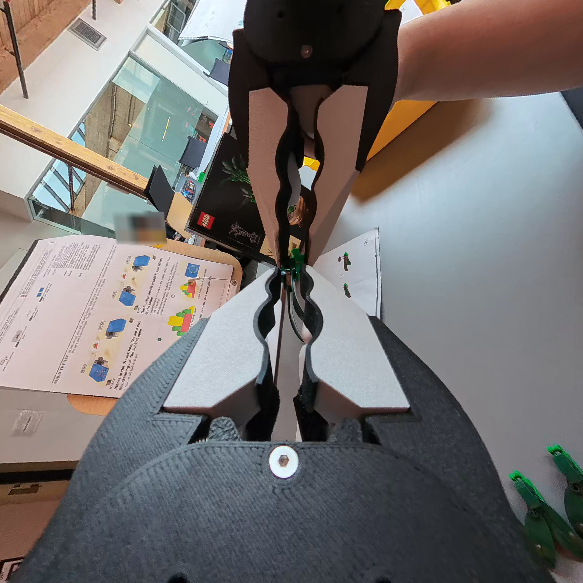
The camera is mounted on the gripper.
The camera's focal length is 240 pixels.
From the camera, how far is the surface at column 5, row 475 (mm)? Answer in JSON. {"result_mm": 4657}
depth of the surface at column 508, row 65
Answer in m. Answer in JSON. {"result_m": 0.190}
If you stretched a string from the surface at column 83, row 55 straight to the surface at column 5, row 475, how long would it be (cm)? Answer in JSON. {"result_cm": 773.0}
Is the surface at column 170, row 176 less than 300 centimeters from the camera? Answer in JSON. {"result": false}
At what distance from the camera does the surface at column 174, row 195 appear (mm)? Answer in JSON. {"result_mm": 1915}
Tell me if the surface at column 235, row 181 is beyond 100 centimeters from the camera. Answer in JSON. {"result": false}
